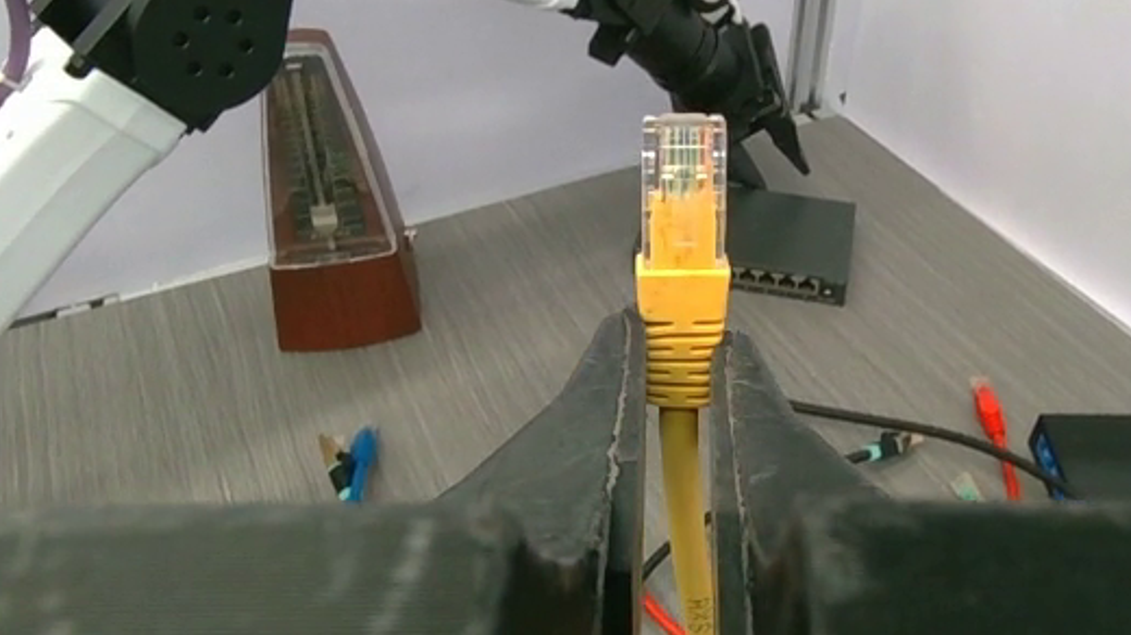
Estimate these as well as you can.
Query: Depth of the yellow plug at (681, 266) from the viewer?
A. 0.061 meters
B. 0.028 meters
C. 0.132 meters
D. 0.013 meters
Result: C.
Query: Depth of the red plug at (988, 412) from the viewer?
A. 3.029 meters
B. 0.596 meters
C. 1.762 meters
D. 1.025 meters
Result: B.
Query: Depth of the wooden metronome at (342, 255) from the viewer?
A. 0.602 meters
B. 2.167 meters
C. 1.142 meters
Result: A.
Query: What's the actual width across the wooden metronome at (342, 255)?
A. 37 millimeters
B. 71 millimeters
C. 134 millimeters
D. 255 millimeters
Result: B.
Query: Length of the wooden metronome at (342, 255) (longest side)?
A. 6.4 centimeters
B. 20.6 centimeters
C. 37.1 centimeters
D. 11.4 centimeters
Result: B.
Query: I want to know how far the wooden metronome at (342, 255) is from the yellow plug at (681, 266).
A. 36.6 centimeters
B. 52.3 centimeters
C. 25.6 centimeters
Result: B.
